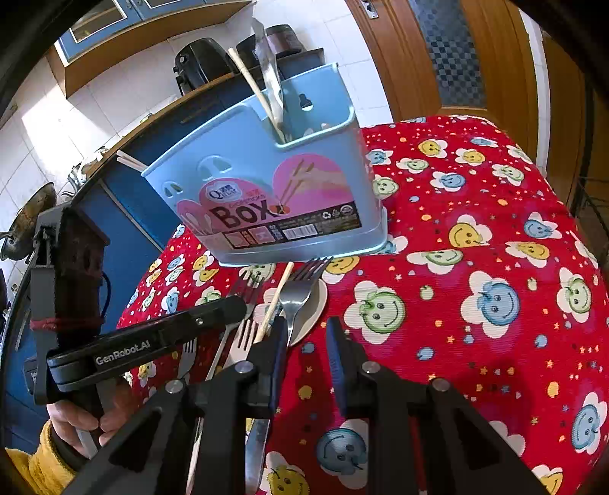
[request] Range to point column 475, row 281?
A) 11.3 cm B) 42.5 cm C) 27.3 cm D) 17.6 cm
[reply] A
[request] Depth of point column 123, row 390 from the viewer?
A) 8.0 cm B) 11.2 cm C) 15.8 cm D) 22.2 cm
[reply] B
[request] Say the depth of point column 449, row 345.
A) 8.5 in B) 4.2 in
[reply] B
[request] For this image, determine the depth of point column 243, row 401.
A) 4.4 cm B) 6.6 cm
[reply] B
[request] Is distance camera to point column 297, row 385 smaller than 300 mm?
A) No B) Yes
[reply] B
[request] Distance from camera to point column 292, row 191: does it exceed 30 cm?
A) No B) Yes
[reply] A
